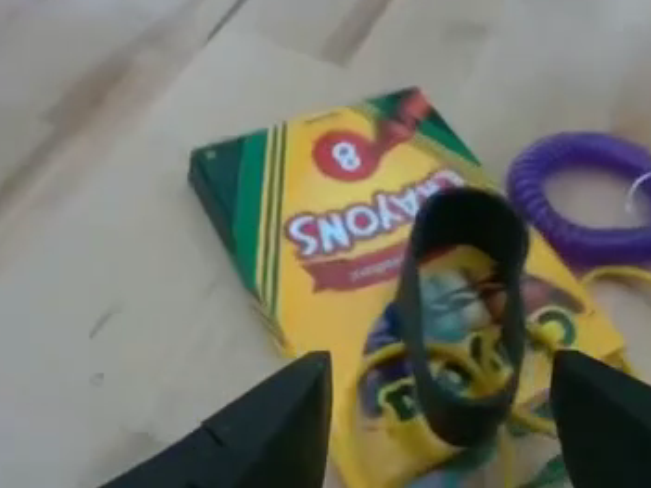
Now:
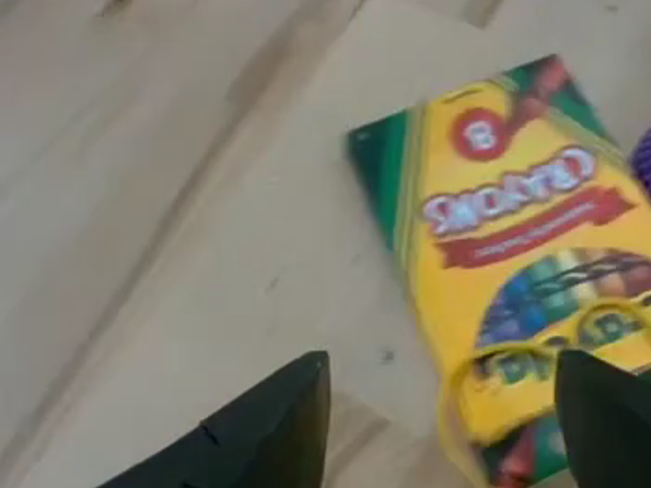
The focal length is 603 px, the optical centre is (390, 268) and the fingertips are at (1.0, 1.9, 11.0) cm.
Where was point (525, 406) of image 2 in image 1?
[422, 450]
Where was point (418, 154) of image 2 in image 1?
[279, 173]
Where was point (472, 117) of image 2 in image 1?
[335, 139]
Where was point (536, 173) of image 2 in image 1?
[409, 193]
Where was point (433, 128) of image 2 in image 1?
[294, 148]
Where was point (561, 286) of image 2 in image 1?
[450, 307]
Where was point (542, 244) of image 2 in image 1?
[422, 264]
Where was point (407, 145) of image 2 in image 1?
[267, 163]
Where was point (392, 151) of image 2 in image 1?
[249, 169]
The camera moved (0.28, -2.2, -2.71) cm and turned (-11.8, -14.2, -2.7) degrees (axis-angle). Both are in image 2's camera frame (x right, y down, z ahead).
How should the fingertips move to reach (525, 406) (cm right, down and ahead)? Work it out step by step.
Same point in image 1: (422, 450)
Lens distortion: small
With the camera's turn undone = (422, 450) rotated by (11.8, 14.2, 2.7) degrees = (567, 330)
Parallax in y = 330 − 406 = -76 px
Pixels from centre = 330 − 268 = 62 px
Depth = (focal length × move down − pixels from centre × move ahead) / parallax = (603 × (-2.2) − 62 × (-2.71)) / (-76) = (-1326.6 − (-168.02)) / (-76) = -1158.58 / (-76) = 15.2 cm
Right of the camera = (x − centre x) × depth / focal length = (525 − 390) × 15.2 / 603 = 3.4 cm
Down from the camera = (y − centre y) × depth / focal length = (406 − 268) × 15.2 / 603 = 3.5 cm
Offset = (right, down, depth) − fingertips = (3.4, 3.5, 15.2) − (1.0, 1.9, 11.0) = (2.4, 1.6, 4.2) cm
Is that point where the fingertips would close? no
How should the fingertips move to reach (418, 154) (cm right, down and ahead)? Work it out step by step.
Same point in image 1: (279, 173)
Lens distortion: small
With the camera's turn undone = (279, 173) rotated by (11.8, 14.2, 2.7) degrees = (436, 39)
Parallax in y = 39 − 154 = -115 px
Pixels from centre = 39 − 268 = -229 px
Depth = (focal length × move down − pixels from centre × move ahead) / parallax = (603 × (-2.2) − (-229) × (-2.71)) / (-115) = (-1326.6 − 620.59) / (-115) = -1947.19 / (-115) = 16.9 cm
Right of the camera = (x − centre x) × depth / focal length = (418 − 390) × 16.9 / 603 = 0.8 cm
Down from the camera = (y − centre y) × depth / focal length = (154 − 268) × 16.9 / 603 = -3.2 cm
Offset = (right, down, depth) − fingertips = (0.8, -3.2, 16.9) − (1.0, 1.9, 11.0) = (-0.2, -5.1, 5.9) cm
Is that point where the fingertips would close? no
